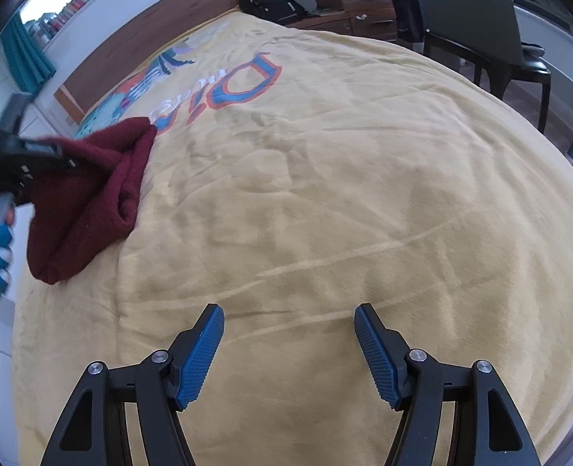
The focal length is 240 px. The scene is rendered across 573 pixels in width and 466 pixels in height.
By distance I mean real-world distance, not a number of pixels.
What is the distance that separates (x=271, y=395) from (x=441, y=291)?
0.341 feet

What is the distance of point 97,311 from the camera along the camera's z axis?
0.600 ft

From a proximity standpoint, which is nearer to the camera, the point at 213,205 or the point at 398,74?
the point at 213,205

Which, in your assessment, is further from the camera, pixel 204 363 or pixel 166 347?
pixel 166 347

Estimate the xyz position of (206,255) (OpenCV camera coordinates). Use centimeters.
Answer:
(-5.8, 1.6, 16.6)

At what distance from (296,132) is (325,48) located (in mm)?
286

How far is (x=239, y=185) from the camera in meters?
0.186

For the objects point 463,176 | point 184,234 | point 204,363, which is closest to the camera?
point 204,363

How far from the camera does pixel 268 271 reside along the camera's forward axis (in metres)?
0.146

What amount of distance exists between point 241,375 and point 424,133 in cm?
21.4

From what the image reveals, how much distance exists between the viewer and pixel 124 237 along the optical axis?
0.215m

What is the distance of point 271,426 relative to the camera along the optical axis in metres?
0.097

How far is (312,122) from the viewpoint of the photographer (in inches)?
7.87

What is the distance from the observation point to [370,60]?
26.1cm

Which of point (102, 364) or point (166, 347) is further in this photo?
point (166, 347)

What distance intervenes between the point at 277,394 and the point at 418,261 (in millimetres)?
103

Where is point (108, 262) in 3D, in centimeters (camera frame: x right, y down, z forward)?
(-19.4, 3.0, 20.9)

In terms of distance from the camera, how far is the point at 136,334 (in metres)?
0.153

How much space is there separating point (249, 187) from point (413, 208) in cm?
11.8

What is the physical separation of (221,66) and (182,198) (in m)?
0.479

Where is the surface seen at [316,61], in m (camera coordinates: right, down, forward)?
(0.044, -0.264, 0.301)

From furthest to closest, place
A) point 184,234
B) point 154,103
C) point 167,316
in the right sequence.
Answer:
1. point 154,103
2. point 184,234
3. point 167,316

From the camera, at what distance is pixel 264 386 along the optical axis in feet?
0.364
